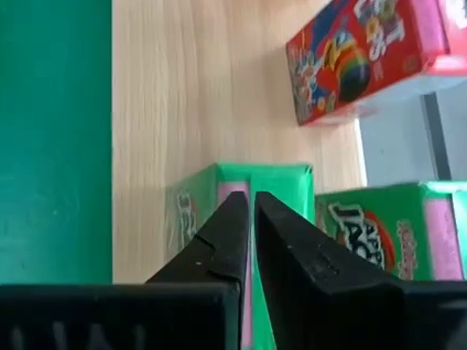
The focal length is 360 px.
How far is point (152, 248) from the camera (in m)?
0.23
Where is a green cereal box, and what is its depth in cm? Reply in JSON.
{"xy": [415, 227], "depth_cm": 16.3}
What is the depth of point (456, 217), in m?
0.16
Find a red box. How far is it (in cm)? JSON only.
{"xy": [383, 48], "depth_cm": 19.6}
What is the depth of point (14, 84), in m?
0.27
